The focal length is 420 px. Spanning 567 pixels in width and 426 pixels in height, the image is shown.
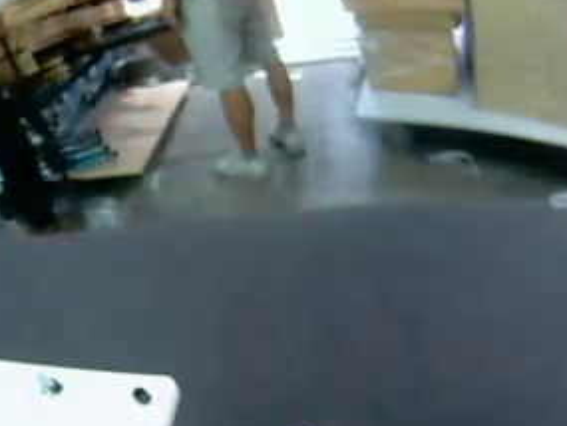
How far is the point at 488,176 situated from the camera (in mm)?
1484

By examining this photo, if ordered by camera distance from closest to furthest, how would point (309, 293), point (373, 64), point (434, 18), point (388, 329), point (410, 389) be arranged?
1. point (410, 389)
2. point (388, 329)
3. point (309, 293)
4. point (434, 18)
5. point (373, 64)

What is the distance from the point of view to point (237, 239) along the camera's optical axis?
38.3 cm

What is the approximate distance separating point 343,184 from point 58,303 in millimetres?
1304

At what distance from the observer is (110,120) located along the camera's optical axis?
7.451ft

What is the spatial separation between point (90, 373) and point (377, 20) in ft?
5.164

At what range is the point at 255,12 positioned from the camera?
4.641ft

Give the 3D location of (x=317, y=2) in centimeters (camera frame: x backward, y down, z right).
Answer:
(-334.2, -180.6, 41.2)

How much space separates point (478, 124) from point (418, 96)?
29.6cm

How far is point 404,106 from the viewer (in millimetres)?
1586

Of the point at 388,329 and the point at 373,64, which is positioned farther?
the point at 373,64

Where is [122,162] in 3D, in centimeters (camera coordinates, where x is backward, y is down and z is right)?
(-184.7, -25.1, -72.7)

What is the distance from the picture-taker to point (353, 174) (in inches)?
63.14

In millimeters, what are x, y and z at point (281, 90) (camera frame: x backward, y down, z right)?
(-1693, -500, 15)

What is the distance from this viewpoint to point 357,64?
2.439 meters

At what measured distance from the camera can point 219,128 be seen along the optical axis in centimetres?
208.9

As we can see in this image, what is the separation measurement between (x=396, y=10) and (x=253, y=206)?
3.095ft

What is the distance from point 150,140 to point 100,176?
0.313 meters

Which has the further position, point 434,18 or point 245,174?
point 245,174

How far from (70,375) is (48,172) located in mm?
1823

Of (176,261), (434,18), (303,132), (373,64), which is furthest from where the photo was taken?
(303,132)

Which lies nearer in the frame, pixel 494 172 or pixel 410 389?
pixel 410 389

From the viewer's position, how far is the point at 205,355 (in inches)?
11.49
